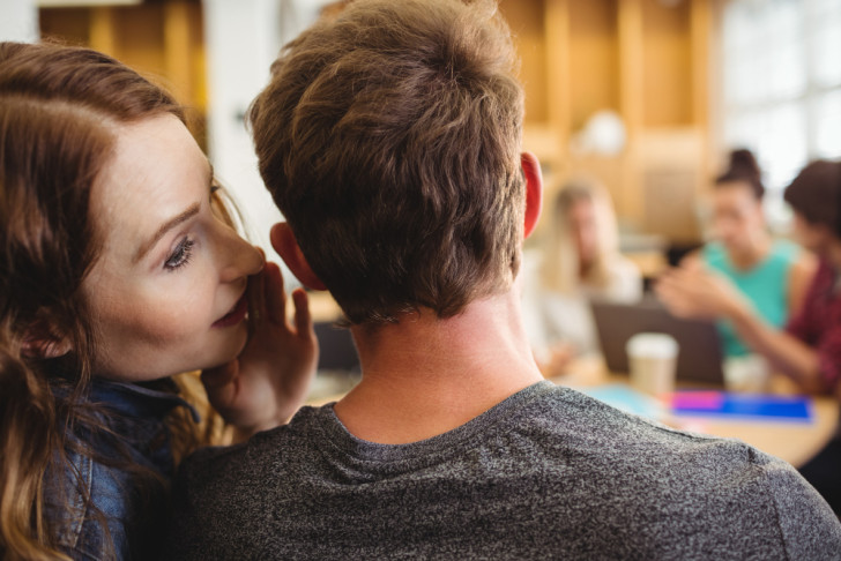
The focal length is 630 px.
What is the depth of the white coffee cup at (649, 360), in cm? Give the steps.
Edges: (654, 332), (655, 395)
True size: about 21.3 cm
Size in the image = sqrt((655 - 654)^2 + (395 - 332)^2) = 63 px
Distance = focal length * true size / size in the image = 630 * 21.3 / 63 = 213.0 cm
